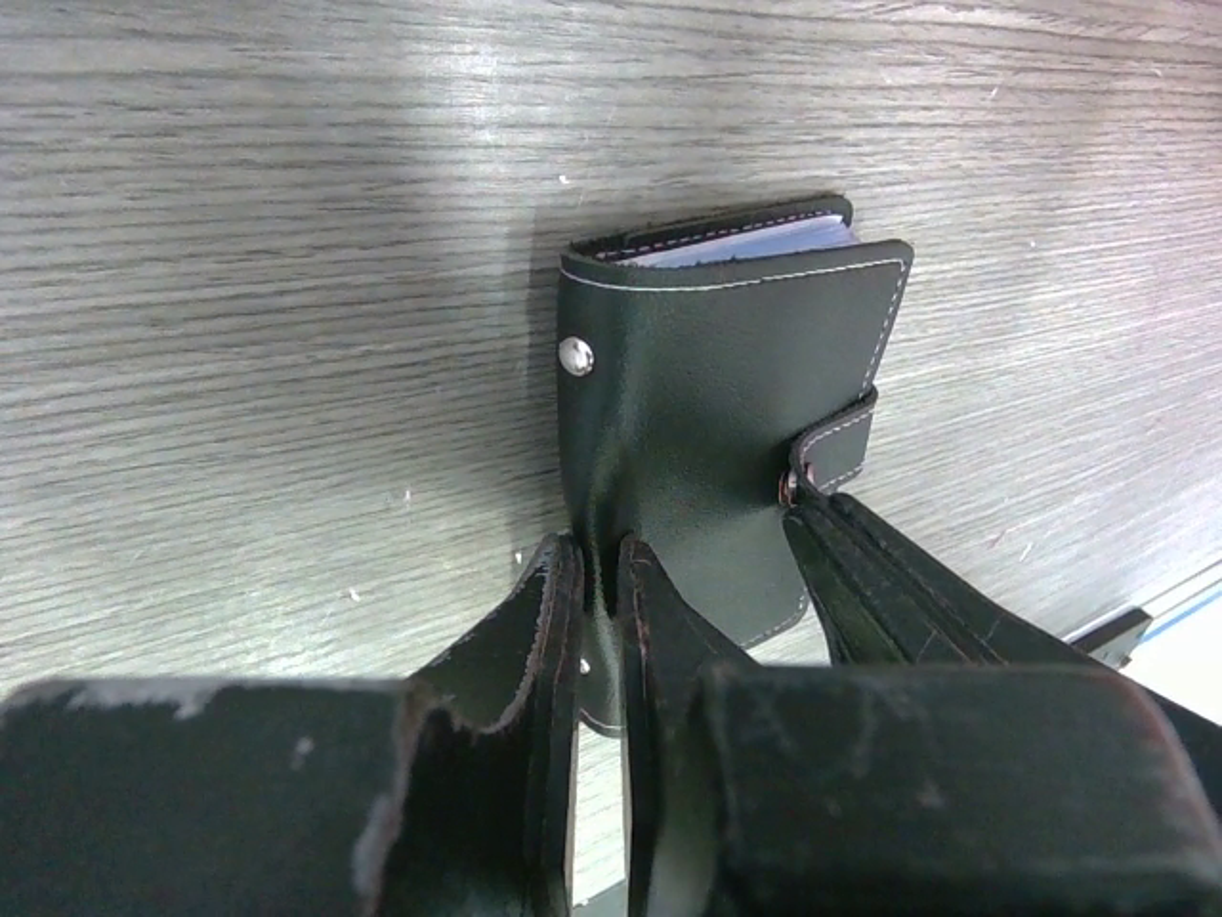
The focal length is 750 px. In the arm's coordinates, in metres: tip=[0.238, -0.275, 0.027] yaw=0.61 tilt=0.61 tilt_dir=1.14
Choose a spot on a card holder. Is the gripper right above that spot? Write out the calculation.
Card holder: at (718, 373)
Going straight down, the gripper lands at: (558, 513)
Offset right in the picture ≈ 0.023 m
Offset up in the picture ≈ 0.036 m
Picture right, in the arm's axes = (cos(yaw), sin(yaw)) = (cos(0.61), sin(0.61)) = (0.820, 0.573)
Picture up, in the arm's axes = (-sin(yaw), cos(yaw)) = (-0.573, 0.820)
Move = offset right × picture right + offset up × picture up = 0.023 × (0.820, 0.573) + 0.036 × (-0.573, 0.820) = (-0.002, 0.043) m
Target = tip + move = (0.238, -0.275) + (-0.002, 0.043) = (0.236, -0.232) m
Distance to move = √((-0.002)² + 0.043²) = 0.043 m
Lined up (within 0.02 m)? 0.043 ≥ 0.02, so no
